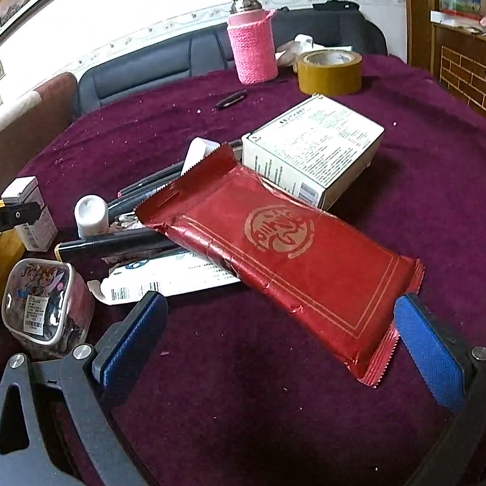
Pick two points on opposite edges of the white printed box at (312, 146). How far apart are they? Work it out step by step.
True size ≈ 7.9 cm
Endpoints: (269, 121), (359, 174)
Apparent size = √((359 − 269)² + (174 − 121)²) = 104 px
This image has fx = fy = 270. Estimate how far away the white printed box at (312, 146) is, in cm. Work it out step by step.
Depth = focal length × true size / apparent size = 270 × 7.9 / 104 = 20.5 cm
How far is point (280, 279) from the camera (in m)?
0.139
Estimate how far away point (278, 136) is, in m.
0.192
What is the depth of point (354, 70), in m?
0.362
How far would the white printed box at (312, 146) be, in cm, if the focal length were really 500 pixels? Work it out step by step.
Depth = focal length × true size / apparent size = 500 × 7.9 / 104 = 38.0 cm
